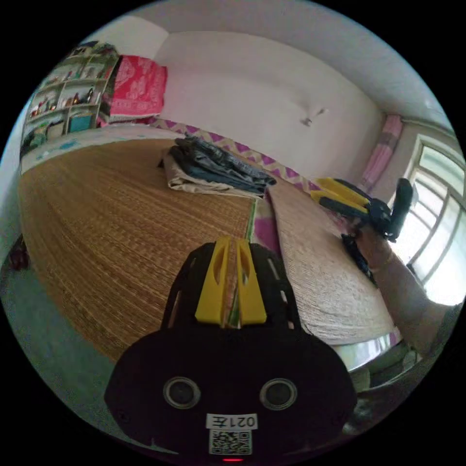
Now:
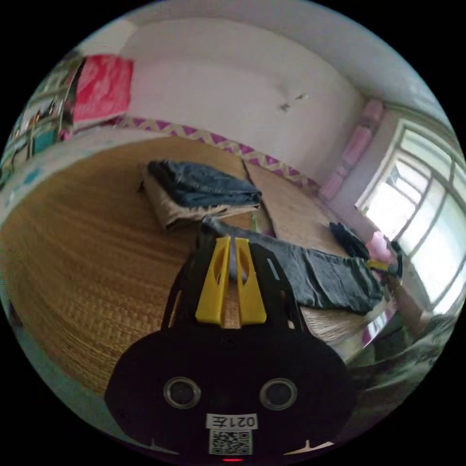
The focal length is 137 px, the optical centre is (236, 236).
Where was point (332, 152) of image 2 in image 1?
[353, 170]
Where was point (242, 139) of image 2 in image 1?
[265, 150]
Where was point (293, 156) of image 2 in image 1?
[314, 171]
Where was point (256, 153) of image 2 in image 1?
[277, 164]
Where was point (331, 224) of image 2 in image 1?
[343, 235]
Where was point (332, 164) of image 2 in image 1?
[352, 182]
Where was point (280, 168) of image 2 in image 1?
[300, 182]
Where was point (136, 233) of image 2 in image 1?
[147, 188]
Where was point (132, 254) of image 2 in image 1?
[138, 197]
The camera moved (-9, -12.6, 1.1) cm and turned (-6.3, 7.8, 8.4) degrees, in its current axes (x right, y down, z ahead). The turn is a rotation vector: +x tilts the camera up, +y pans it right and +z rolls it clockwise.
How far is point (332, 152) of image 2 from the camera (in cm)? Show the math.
In image 1: (353, 170)
Lens distortion: too large to triangulate
Depth ≈ 161.4 cm
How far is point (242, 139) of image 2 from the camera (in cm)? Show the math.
In image 1: (265, 150)
Lens distortion: too large to triangulate
Depth ≈ 156.3 cm
